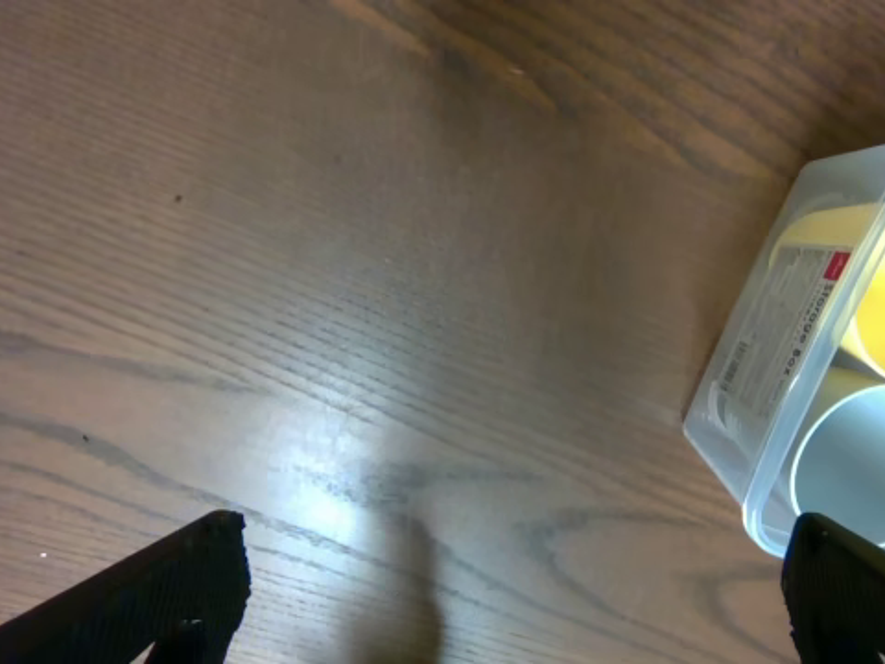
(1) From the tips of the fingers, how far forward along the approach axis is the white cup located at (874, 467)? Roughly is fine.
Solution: About 15 centimetres
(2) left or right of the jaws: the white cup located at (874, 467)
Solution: Right
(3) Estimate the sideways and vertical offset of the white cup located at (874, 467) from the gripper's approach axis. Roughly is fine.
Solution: Right: 17 centimetres and down: 11 centimetres
